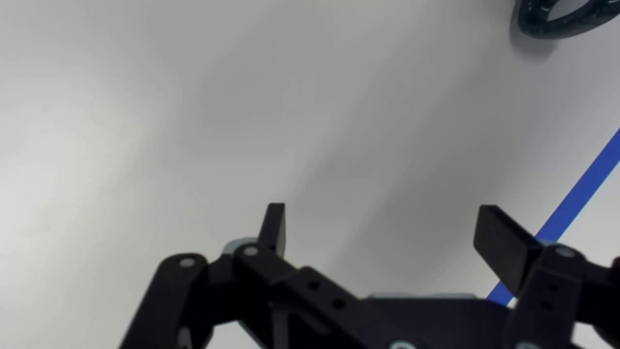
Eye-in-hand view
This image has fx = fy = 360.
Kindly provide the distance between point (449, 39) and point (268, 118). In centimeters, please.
15.3 centimeters or so.
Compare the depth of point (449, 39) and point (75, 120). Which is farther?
Point (449, 39) is more distant.
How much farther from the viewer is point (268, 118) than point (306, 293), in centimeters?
The gap is 16.4 centimeters.
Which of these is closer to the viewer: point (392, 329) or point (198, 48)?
Point (392, 329) is in front.
